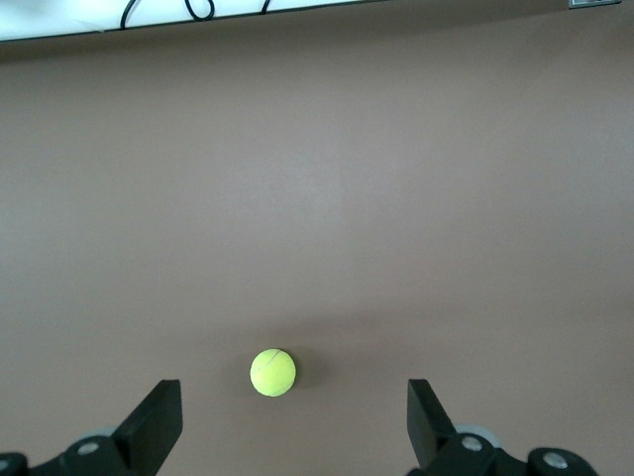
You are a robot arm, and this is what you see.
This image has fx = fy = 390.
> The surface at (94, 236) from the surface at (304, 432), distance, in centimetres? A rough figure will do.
Estimated: 44 centimetres.
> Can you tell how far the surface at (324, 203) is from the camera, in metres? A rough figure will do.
Its depth is about 0.58 metres.
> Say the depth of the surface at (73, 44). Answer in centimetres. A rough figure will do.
Estimated at 58 centimetres.
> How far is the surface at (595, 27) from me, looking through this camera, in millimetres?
573 millimetres or so.
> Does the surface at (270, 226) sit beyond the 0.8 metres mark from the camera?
No
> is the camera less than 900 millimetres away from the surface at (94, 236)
Yes
